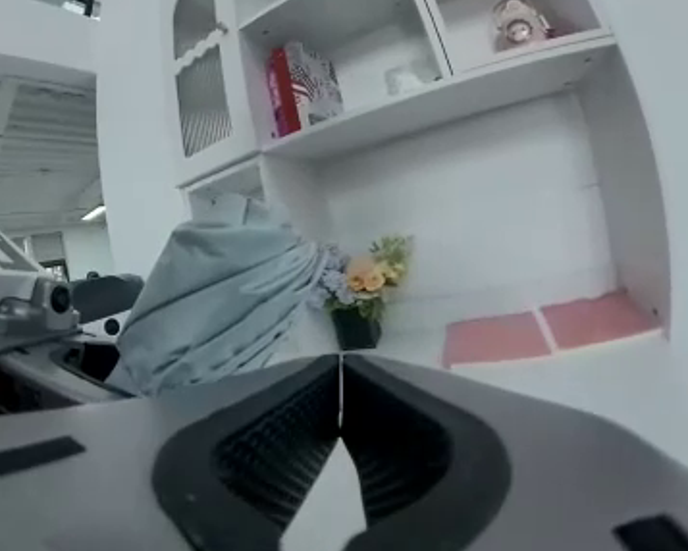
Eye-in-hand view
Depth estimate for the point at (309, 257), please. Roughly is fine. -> 6in
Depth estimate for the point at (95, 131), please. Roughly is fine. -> 79in
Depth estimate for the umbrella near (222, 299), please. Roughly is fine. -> 5in
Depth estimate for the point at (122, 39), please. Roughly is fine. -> 39in
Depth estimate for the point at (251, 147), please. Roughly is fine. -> 21in
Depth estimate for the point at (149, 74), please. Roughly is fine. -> 37in
